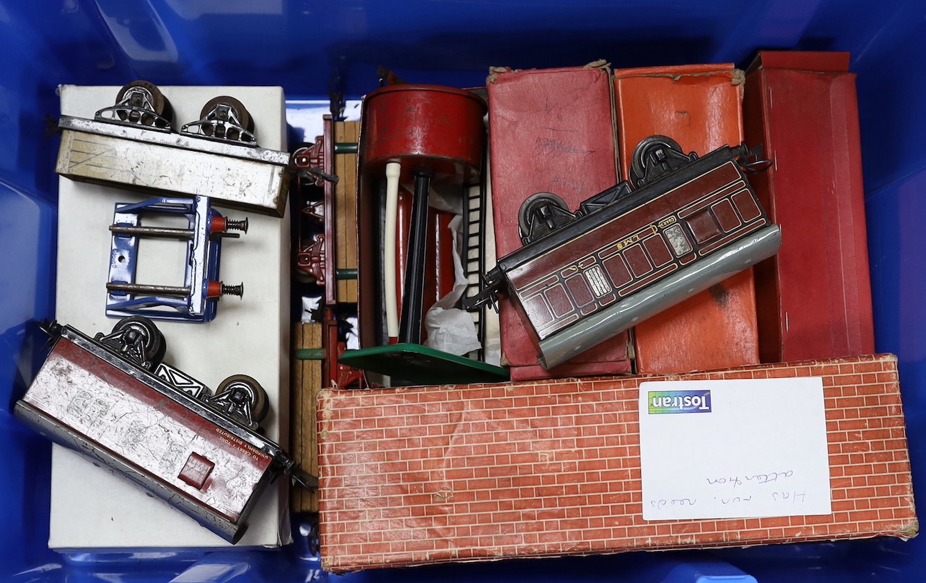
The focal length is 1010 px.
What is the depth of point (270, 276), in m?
0.69
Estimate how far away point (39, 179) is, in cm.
70.4
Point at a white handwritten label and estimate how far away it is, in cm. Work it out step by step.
Location: (733, 449)
Opposite edges: (640, 449), (825, 449)
Size in pixels = 825 - 640 = 185 px
Physical size ≈ 10.9 cm
Depth = focal length * physical size / size in pixels = 1010 * 10.9 / 185 = 59.5 cm
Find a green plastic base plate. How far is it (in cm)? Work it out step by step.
Location: (423, 365)
Opposite edges: (342, 356), (508, 376)
Size in pixels = sqrt((508 - 342)^2 + (376 - 356)^2) = 167 px
Physical size ≈ 10.4 cm
Depth = focal length * physical size / size in pixels = 1010 * 10.4 / 167 = 62.9 cm
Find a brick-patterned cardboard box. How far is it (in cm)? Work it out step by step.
Location: (573, 470)
Opposite edges: (323, 479), (906, 456)
Size in pixels = sqrt((906 - 323)^2 + (479 - 456)^2) = 583 px
Physical size ≈ 34.2 cm
Depth = focal length * physical size / size in pixels = 1010 * 34.2 / 583 = 59.2 cm
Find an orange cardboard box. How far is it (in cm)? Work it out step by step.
Location: (700, 133)
Opposite edges: (675, 69), (705, 368)
Size in pixels = sqrt((705 - 675)^2 + (368 - 69)^2) = 301 px
Physical size ≈ 18.9 cm
Depth = focal length * physical size / size in pixels = 1010 * 18.9 / 301 = 63.4 cm
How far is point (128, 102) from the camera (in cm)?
67.4
